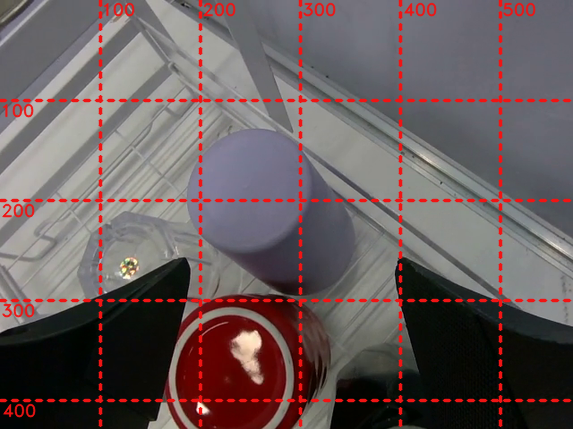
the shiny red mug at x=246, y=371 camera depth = 0.181 meters.
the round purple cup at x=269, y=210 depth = 0.154 meters.
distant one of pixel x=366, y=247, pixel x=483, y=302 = Pixel x=366, y=247.
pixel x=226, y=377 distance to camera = 0.183 meters.
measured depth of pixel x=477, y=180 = 0.322 meters.
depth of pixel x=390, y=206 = 0.321 meters.
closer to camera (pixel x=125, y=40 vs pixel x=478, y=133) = Pixel x=478, y=133.
